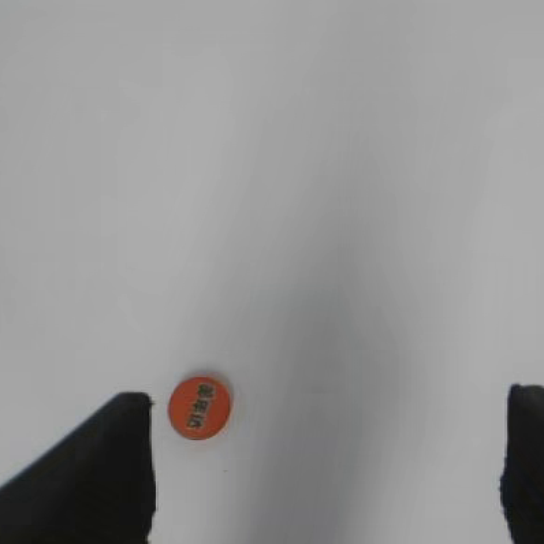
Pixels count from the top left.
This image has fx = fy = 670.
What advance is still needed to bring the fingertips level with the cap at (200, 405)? About 15.4 centimetres.
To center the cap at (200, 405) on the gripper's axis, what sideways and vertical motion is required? Left: 5.7 centimetres, down: 9.1 centimetres.
